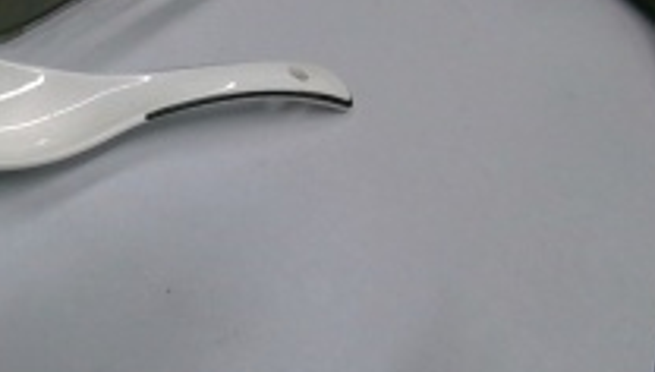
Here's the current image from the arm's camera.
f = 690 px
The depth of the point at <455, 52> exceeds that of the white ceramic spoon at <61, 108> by 3 in.
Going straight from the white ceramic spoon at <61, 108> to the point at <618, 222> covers 7 in.
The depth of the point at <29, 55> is 8 in.
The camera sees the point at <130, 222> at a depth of 7 in.
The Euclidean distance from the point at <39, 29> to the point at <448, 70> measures 5 in.
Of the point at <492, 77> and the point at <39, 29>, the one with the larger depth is the point at <492, 77>.
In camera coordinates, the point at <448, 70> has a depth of 10 in.
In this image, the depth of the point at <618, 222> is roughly 8 in.
